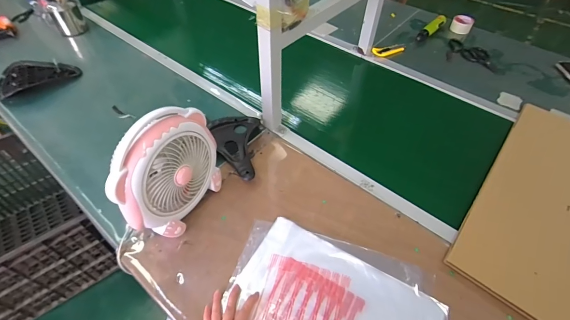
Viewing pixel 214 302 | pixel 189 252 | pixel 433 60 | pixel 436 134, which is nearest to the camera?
pixel 214 302

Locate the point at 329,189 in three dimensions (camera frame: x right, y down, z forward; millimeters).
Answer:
(114, 75, 808)

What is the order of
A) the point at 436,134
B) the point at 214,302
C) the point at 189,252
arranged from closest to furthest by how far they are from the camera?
the point at 214,302 → the point at 189,252 → the point at 436,134

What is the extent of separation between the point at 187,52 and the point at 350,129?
1.245 meters

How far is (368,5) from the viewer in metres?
1.039

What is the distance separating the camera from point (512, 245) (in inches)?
42.35

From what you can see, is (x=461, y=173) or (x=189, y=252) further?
(x=461, y=173)

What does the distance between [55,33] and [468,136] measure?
1.657m

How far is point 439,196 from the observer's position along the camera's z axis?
3.177ft

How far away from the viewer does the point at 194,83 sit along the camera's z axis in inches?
42.45

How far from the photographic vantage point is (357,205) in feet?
2.493

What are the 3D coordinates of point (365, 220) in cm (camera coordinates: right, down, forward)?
(19.1, 14.3, 73.8)

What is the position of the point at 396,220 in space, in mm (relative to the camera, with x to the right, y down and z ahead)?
(266, 144, 746)

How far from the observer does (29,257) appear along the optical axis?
1049 mm

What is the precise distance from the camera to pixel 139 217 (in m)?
0.615

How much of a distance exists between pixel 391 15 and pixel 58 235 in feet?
5.141

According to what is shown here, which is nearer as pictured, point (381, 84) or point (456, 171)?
point (456, 171)

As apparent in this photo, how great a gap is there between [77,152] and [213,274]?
1.820ft

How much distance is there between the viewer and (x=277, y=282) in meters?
0.661

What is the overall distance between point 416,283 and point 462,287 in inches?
3.66

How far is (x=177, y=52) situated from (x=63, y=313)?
4.929 ft

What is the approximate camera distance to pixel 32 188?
1501mm

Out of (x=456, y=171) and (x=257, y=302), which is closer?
(x=257, y=302)
